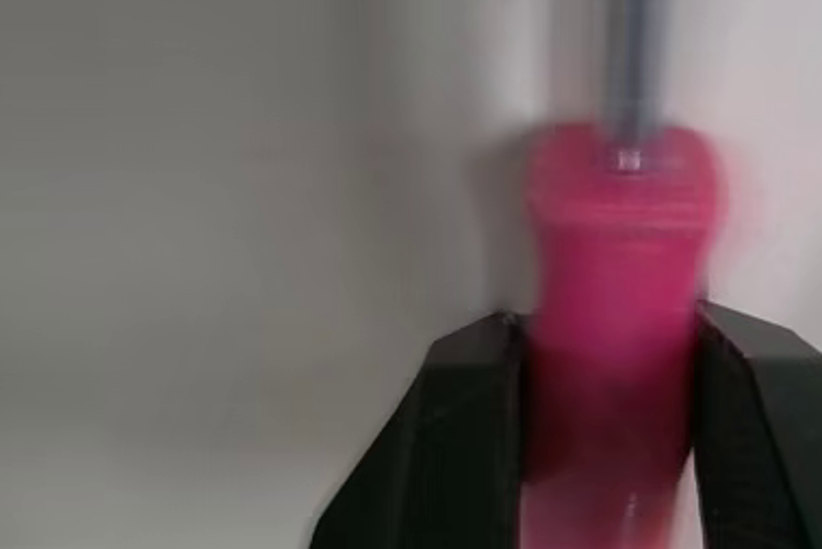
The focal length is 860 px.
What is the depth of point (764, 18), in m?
0.078
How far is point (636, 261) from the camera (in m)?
0.082
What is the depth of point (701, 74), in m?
0.081
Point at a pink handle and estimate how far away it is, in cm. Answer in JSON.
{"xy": [623, 239], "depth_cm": 8.1}
